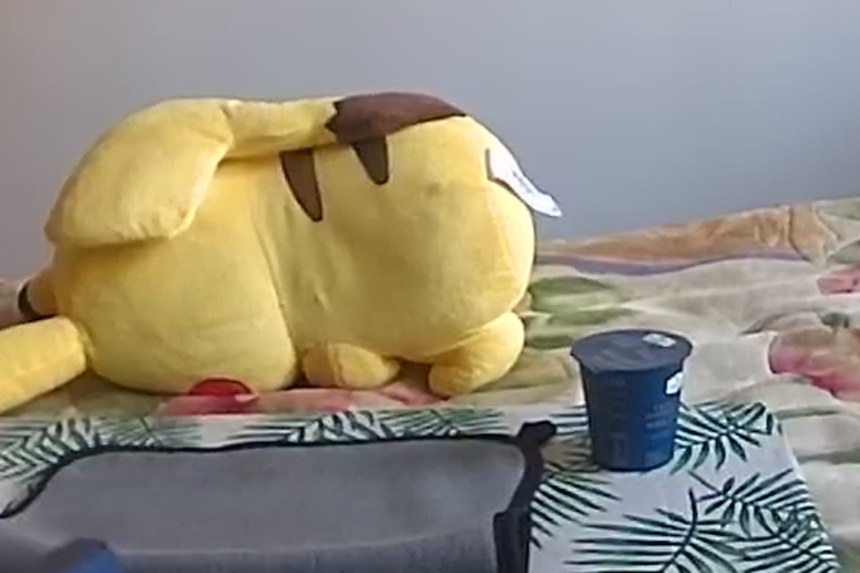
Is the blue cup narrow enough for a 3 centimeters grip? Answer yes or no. no
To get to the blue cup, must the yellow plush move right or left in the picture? right
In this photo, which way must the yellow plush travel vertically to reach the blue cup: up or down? down
